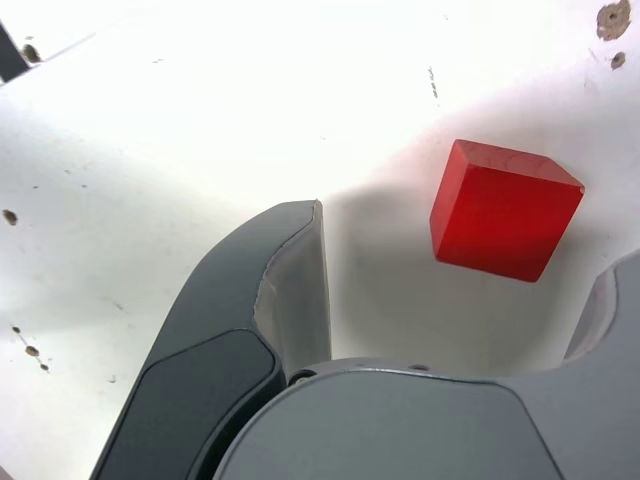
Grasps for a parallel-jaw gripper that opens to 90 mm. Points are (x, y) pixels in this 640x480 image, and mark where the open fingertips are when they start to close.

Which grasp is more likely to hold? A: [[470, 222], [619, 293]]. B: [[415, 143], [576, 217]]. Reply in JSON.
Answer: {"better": "B", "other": "finger_hits_object"}

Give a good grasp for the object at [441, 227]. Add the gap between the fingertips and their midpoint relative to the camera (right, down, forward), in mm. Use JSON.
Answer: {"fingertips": [[438, 277], [550, 94]], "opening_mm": 90, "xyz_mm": [74, -18, 167]}

